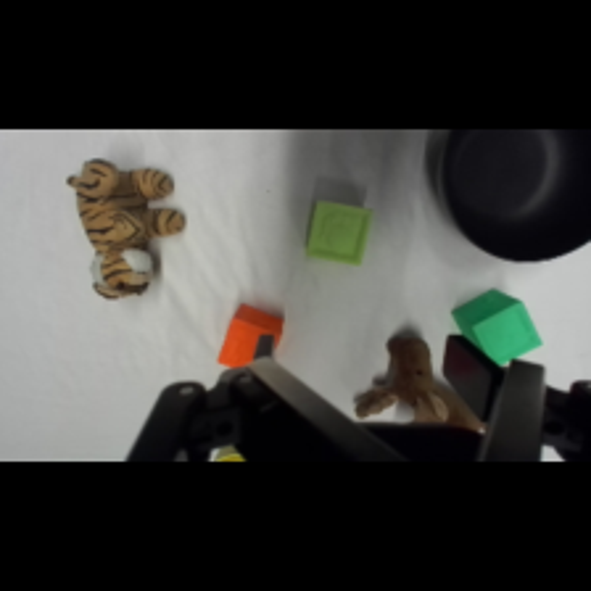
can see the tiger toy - yes
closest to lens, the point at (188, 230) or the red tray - not in the image
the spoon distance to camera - can't see any spoon
